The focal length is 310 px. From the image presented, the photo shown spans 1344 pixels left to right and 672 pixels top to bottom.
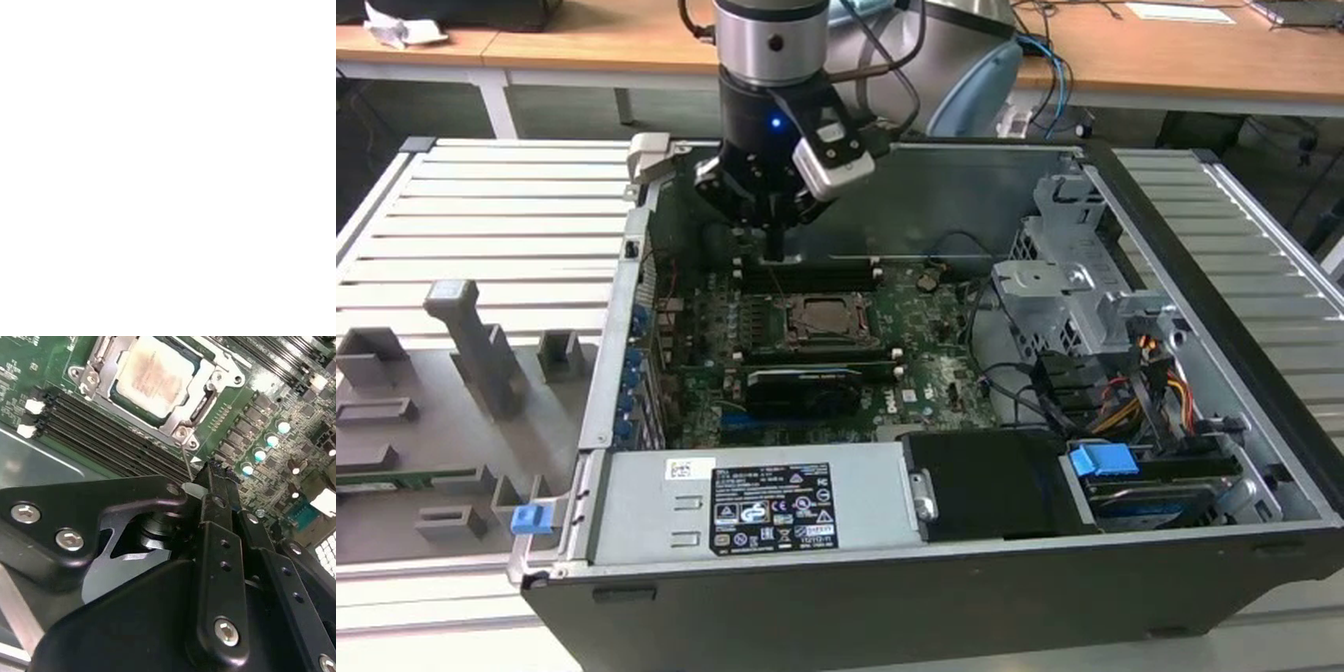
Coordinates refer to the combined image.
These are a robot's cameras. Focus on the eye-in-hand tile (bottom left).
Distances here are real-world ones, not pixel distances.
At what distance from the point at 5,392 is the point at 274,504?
0.22 metres

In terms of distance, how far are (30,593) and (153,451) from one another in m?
0.18

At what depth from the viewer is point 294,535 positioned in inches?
9.90

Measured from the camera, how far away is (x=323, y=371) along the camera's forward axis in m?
0.18

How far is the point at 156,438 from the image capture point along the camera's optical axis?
0.751ft

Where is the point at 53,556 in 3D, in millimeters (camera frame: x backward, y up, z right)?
(-67, -11, -24)

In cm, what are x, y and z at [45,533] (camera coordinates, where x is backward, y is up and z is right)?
(-7.0, -0.7, -2.7)

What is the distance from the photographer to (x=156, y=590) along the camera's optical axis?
0.243ft

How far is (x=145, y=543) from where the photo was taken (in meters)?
0.11

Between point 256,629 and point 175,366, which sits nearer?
point 256,629

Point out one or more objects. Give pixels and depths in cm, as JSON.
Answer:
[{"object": "cover", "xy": [220, 369], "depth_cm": 19.2}]

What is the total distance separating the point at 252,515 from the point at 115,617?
7.8cm

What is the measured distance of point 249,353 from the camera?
18.8 centimetres

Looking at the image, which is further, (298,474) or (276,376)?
(298,474)

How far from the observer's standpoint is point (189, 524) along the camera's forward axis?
0.11 meters

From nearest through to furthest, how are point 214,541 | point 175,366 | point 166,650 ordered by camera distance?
point 166,650
point 214,541
point 175,366

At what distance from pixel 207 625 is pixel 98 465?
203 millimetres

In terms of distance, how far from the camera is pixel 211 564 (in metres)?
0.08
